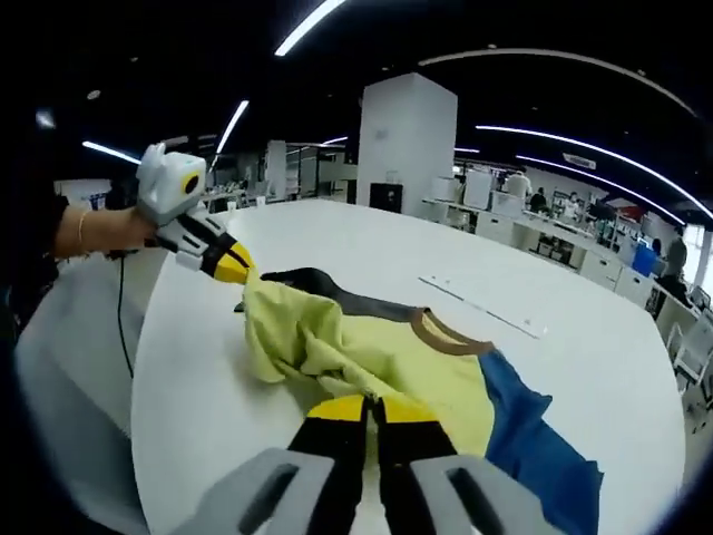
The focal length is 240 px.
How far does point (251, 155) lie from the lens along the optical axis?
5.113 m

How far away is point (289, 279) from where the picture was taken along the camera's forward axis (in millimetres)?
428

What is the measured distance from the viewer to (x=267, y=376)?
0.212m

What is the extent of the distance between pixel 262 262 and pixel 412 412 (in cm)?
56.6

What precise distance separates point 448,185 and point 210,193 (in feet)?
16.426

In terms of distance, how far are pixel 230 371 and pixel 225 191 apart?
18.575ft

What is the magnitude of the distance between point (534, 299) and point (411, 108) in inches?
113.70

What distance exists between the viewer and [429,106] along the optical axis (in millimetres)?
2384

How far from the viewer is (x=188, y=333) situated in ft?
0.946

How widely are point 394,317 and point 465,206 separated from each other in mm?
2275

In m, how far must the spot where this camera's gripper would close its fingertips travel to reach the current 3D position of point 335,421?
0.053

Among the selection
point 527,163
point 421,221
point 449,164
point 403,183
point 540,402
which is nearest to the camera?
point 540,402

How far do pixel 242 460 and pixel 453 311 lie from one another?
1.264 ft

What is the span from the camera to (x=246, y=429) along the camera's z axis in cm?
17.5

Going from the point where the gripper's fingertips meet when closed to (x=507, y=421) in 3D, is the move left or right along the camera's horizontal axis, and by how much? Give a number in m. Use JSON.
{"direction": "right", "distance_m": 0.136}

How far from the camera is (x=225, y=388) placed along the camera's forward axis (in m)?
0.215

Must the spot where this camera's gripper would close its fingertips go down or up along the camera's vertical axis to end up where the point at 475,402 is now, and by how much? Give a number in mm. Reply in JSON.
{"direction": "down", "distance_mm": 73}

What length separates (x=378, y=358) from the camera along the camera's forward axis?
229 millimetres

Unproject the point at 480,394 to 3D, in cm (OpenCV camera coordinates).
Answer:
(12.9, 12.4, 22.5)

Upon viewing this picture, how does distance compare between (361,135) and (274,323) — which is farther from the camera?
(361,135)

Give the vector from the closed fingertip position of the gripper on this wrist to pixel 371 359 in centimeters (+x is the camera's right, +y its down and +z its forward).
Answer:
(-0.8, 1.9, 9.9)

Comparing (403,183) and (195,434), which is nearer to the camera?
(195,434)

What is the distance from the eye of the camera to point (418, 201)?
285.4 centimetres

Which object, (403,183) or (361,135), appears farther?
(361,135)

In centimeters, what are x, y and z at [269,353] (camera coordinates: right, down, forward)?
(-10.0, 6.9, 21.6)

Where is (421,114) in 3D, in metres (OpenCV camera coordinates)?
(0.695, -2.212, 2.386)

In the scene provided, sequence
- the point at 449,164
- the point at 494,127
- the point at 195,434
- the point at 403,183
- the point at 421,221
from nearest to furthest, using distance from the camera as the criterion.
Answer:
the point at 195,434
the point at 421,221
the point at 403,183
the point at 449,164
the point at 494,127
